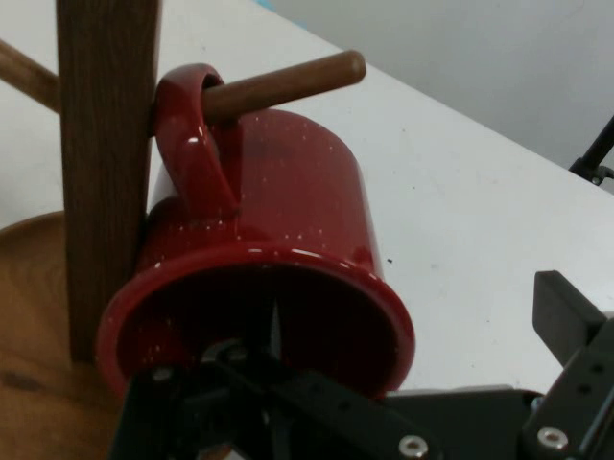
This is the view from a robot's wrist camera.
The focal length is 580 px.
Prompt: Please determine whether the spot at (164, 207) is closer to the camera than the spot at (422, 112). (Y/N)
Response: Y

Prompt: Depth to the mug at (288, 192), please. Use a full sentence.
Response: The mug at (288, 192) is at a depth of 0.177m.

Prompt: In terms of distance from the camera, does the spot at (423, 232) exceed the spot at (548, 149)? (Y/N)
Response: N

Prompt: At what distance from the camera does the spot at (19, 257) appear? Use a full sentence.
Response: The spot at (19, 257) has a depth from the camera of 0.267m.

